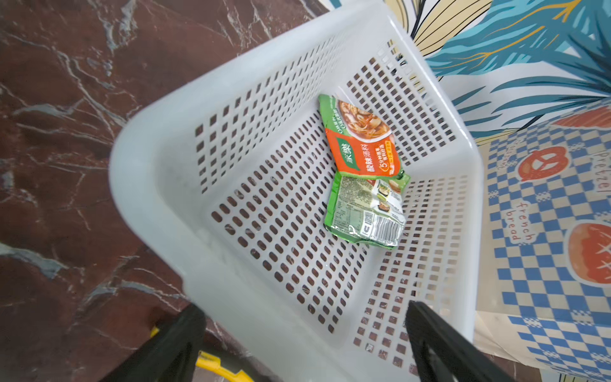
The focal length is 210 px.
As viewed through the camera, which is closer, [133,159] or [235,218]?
[133,159]

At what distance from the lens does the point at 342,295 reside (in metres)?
0.24

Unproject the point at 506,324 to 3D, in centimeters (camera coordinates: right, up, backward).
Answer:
(22.4, -14.0, -23.7)

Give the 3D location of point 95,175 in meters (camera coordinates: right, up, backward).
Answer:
(-0.155, 0.010, -0.158)

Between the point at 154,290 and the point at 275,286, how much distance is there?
0.10m

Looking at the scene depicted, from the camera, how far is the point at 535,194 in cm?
25.9

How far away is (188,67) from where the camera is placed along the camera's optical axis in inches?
8.62

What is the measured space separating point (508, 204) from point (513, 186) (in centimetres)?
2.8

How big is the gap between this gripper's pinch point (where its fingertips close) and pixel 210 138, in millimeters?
106

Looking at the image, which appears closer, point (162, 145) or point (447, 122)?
point (162, 145)

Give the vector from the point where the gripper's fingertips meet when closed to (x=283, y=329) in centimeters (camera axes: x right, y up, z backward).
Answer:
(-1.0, -1.0, -0.4)

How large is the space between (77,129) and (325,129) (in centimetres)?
23.1

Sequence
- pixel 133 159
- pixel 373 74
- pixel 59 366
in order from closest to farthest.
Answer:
1. pixel 133 159
2. pixel 59 366
3. pixel 373 74

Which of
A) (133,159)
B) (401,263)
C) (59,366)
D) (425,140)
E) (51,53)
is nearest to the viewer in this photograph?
(133,159)

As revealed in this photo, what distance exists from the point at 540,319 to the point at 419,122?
0.815 ft

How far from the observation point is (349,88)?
0.33 metres

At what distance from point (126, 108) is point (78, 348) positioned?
6.47 inches

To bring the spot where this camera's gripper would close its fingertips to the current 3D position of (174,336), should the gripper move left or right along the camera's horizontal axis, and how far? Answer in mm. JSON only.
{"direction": "left", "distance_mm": 45}

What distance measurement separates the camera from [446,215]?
0.27 metres

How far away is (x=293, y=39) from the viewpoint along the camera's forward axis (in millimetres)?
155

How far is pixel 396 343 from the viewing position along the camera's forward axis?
0.20 meters

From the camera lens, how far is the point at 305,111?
10.90 inches

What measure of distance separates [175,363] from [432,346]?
3.73 inches

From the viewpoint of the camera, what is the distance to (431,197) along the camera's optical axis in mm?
309

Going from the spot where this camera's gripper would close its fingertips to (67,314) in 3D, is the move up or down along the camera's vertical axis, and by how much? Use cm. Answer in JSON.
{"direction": "down", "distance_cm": 2.2}

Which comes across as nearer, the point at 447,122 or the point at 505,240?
the point at 505,240

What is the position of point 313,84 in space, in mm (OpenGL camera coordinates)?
(10, 114, -247)
